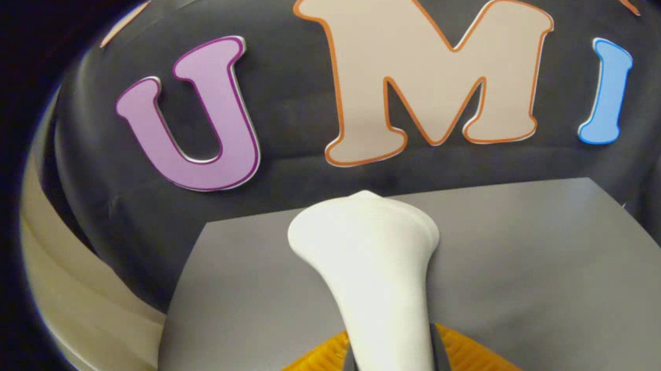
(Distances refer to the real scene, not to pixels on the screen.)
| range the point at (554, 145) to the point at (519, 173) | 9.9cm |
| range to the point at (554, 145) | 33.8cm |
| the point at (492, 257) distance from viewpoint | 16.9cm |
